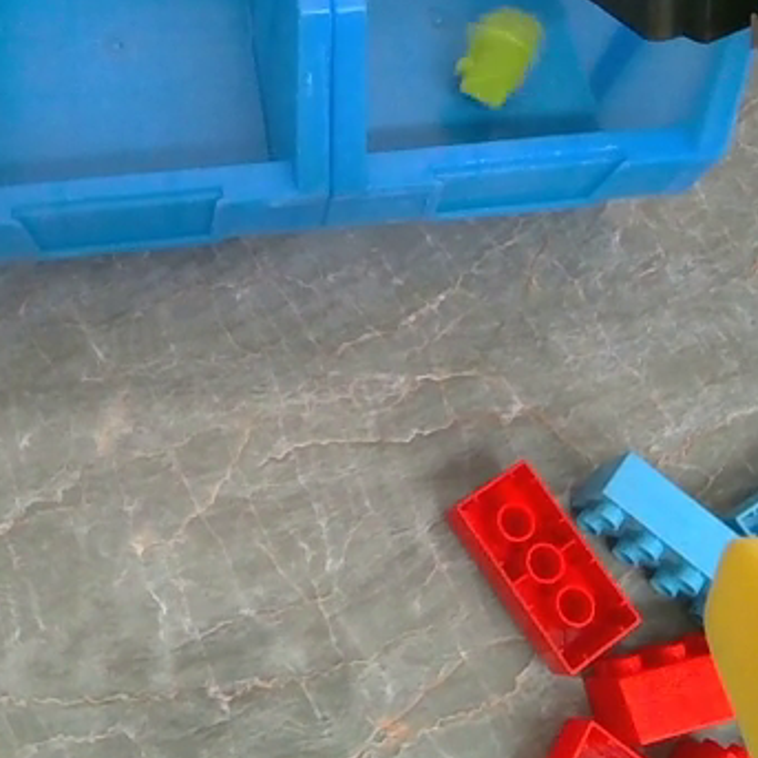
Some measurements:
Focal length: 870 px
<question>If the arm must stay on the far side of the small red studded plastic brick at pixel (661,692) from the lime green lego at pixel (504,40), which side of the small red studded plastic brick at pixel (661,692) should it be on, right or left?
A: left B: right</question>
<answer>B</answer>
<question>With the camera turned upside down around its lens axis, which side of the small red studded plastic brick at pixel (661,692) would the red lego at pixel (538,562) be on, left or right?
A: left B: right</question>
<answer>B</answer>
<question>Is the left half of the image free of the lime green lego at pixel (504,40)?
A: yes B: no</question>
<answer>A</answer>
